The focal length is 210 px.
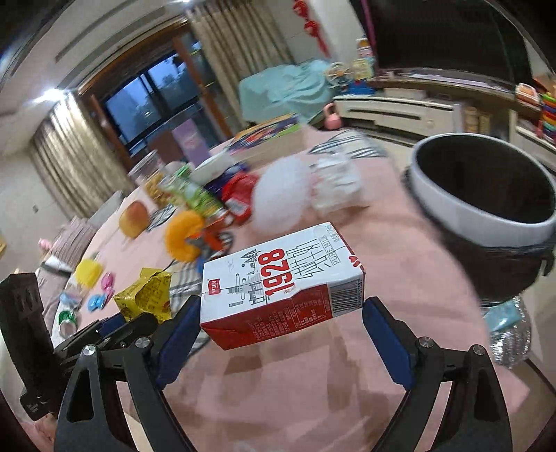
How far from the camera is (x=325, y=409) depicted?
103 millimetres

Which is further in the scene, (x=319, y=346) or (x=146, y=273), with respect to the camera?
(x=146, y=273)

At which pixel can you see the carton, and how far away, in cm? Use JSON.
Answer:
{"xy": [281, 274], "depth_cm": 10.3}

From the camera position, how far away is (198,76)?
6.379 ft

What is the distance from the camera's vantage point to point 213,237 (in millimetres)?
234

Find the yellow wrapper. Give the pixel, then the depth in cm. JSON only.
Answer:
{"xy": [145, 295], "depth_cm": 14.7}

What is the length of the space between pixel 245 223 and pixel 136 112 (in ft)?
13.917

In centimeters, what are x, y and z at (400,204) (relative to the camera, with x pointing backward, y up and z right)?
(-19.1, 3.5, 11.9)

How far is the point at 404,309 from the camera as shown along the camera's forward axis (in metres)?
0.128

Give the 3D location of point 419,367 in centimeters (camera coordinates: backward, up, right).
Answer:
(-5.5, -4.6, 4.9)

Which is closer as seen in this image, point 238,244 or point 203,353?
point 203,353

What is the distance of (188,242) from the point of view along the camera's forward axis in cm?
24.9

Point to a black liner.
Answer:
(492, 269)

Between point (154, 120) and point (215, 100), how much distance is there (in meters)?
1.688

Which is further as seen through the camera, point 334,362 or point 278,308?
point 334,362

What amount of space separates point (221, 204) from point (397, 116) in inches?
56.78

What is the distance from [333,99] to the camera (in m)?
1.627

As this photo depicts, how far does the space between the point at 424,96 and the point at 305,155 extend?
1.233 metres

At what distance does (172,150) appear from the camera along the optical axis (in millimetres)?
3333

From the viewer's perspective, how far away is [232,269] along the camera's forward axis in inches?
4.49
